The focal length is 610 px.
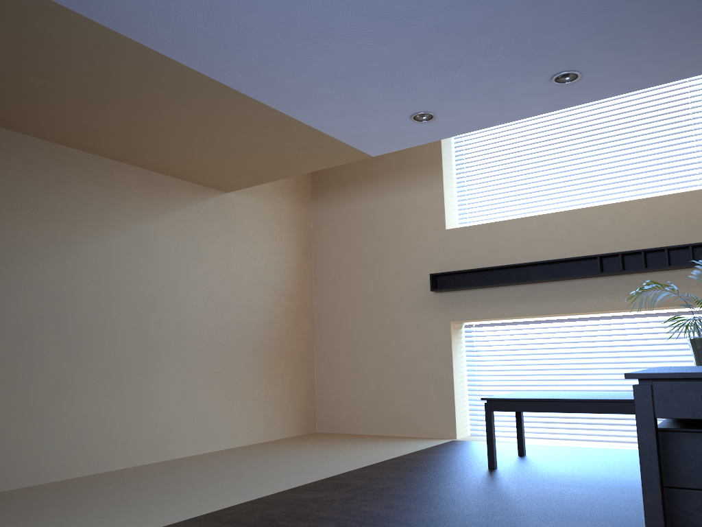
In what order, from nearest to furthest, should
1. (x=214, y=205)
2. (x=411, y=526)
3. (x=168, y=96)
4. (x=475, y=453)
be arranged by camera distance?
(x=411, y=526)
(x=168, y=96)
(x=475, y=453)
(x=214, y=205)

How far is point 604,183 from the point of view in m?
6.88

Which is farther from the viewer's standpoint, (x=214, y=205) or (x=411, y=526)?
(x=214, y=205)

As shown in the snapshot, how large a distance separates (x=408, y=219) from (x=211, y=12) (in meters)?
4.61

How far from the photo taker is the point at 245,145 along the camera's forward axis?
581 cm

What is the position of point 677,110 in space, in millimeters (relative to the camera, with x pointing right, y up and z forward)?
(3501, 1807, 6514)

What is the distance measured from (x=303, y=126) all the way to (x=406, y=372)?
3.59 m

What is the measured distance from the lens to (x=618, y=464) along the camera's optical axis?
17.2ft

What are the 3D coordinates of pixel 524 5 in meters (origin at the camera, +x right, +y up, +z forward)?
(1.03, 1.63, 3.62)

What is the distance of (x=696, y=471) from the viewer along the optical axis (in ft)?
7.17

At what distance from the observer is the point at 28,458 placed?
5.12 meters

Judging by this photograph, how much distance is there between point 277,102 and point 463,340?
4.08 m

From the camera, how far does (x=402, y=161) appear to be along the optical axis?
7.99 m

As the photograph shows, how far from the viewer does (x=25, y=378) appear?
516 centimetres

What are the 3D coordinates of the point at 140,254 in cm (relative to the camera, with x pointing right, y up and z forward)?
(-216, 26, 626)

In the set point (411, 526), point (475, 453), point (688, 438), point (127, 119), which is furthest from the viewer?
point (475, 453)

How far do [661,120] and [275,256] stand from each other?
481 centimetres

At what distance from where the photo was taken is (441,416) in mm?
7345

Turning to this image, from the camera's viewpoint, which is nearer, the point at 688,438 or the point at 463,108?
the point at 688,438

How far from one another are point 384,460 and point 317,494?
1546mm

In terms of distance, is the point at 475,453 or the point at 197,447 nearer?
the point at 475,453

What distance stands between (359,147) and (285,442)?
3.69 meters

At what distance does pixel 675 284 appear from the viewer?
19.9 ft
